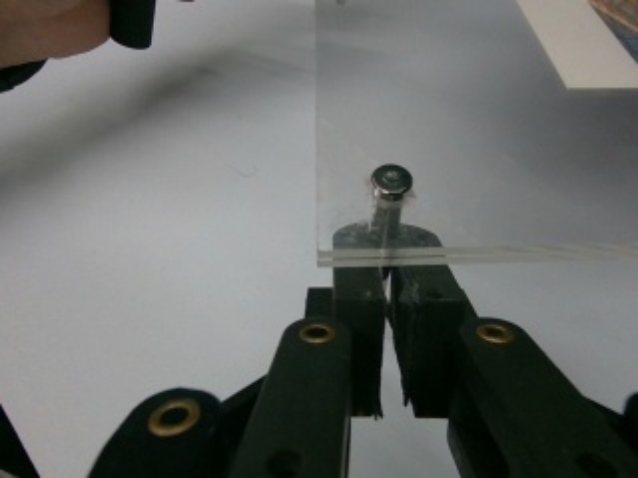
What is the distance between the camera and the spot at pixel <276, 232>? Use a full sentence. -> The estimated depth of the spot at pixel <276, 232> from the camera is 19.4 cm.
closest to cam between the spot at pixel <575, 261> and the spot at pixel <78, 311>? Use a full sentence. -> Of the spot at pixel <575, 261> and the spot at pixel <78, 311>, the shallower in depth is the spot at pixel <575, 261>.
Between the spot at pixel <70, 88> and the spot at pixel <511, 283>, which is at greater depth? Use a full sentence. -> Of the spot at pixel <70, 88> and the spot at pixel <511, 283>, the more distant from the viewpoint is the spot at pixel <70, 88>.
Between the spot at pixel <78, 311> and the spot at pixel <511, 283>, how far is it? Use a full sentence. -> The 3D distance between the spot at pixel <511, 283> and the spot at pixel <78, 311> comes to 18.0 cm.
